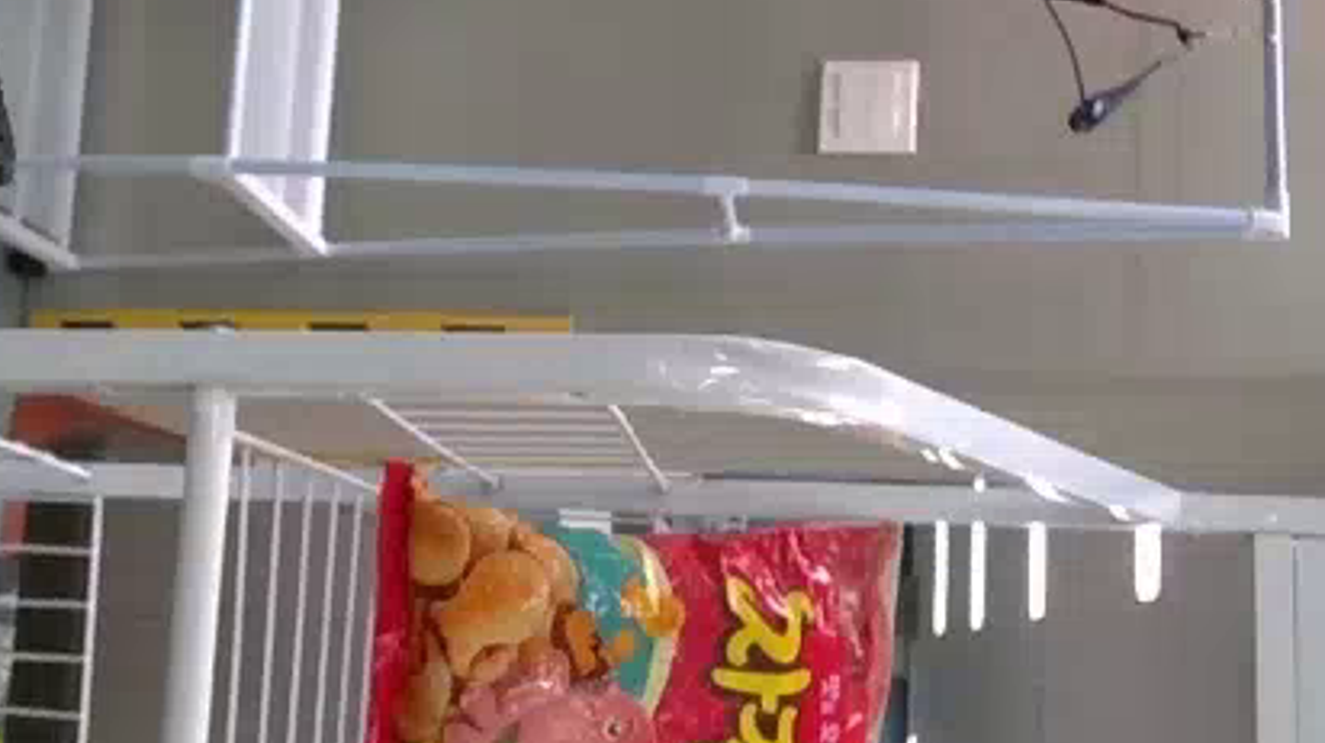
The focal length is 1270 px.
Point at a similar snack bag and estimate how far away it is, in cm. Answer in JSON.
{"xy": [628, 722], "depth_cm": 46.7}
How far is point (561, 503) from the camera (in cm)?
56.9
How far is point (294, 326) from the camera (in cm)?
169.9
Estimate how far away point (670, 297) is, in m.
1.631
